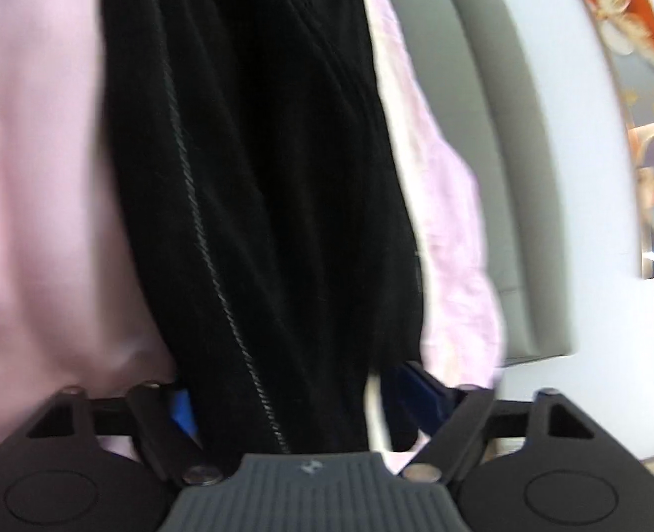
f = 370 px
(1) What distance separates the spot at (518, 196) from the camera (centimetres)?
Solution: Somewhere near 108 cm.
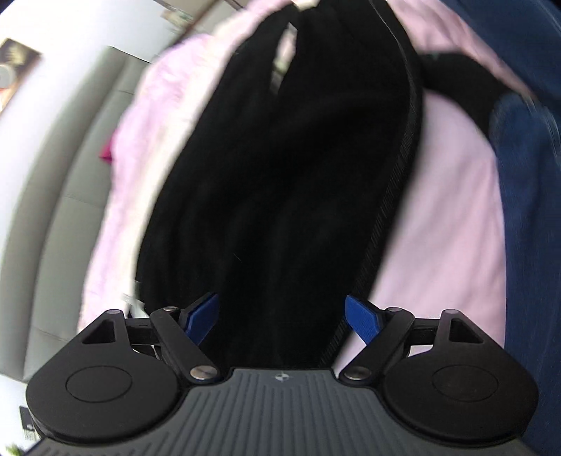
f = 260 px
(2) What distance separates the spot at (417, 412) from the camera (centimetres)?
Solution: Somewhere near 4 cm.
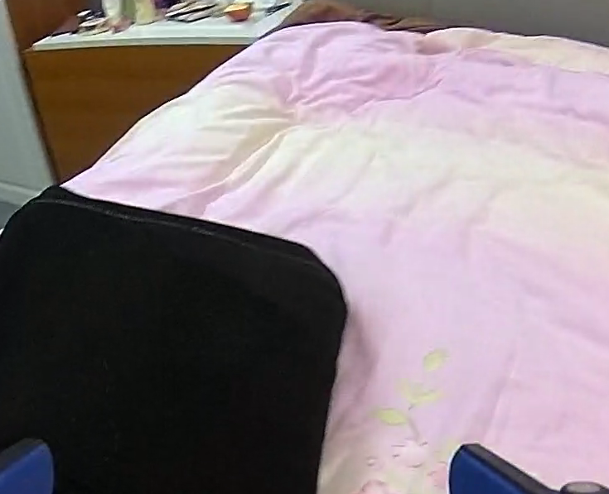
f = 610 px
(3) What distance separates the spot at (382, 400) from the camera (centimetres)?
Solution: Somewhere near 43 cm.
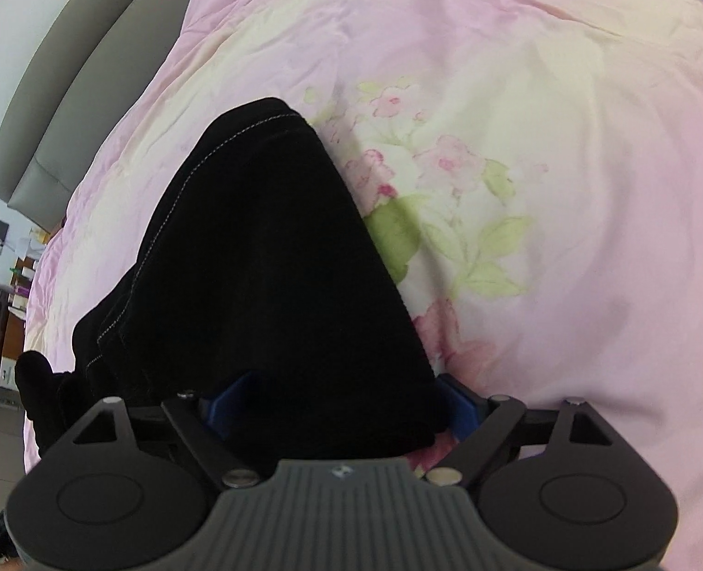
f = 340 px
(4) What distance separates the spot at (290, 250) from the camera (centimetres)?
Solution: Somewhere near 15 cm.
